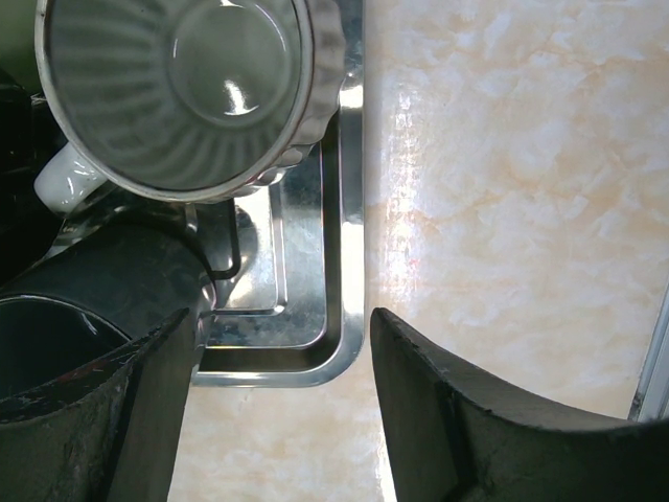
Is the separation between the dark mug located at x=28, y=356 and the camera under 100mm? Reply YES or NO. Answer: NO
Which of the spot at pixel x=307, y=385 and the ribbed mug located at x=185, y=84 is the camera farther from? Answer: the spot at pixel x=307, y=385
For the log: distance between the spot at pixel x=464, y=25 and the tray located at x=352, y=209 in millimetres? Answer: 93mm
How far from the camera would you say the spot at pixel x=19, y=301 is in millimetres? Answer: 149mm
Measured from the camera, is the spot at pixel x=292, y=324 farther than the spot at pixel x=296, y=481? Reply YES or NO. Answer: NO
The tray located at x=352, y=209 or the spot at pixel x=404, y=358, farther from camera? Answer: the tray located at x=352, y=209
